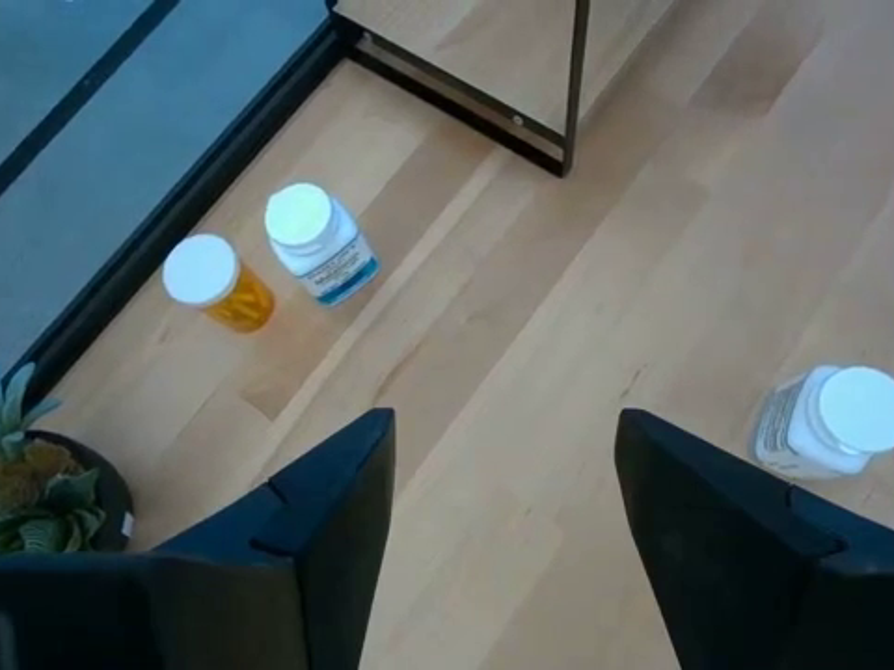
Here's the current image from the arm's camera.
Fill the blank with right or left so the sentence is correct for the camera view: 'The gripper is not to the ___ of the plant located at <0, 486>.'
left

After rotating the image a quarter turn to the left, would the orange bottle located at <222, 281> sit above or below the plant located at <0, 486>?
above

